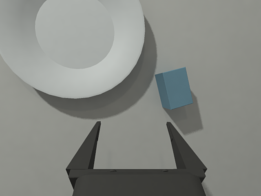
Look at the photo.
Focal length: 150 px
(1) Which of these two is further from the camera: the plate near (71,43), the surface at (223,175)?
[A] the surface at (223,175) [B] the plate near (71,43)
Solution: [A] the surface at (223,175)
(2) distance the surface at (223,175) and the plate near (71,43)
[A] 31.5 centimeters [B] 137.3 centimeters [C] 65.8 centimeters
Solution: [A] 31.5 centimeters
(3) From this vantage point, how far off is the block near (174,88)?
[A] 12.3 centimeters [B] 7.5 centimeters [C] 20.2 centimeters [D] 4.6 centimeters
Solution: [C] 20.2 centimeters
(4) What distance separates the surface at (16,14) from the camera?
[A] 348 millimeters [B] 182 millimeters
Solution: [B] 182 millimeters
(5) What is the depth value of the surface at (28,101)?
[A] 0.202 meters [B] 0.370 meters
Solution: [A] 0.202 meters
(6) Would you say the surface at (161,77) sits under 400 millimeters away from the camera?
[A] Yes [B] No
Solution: [A] Yes
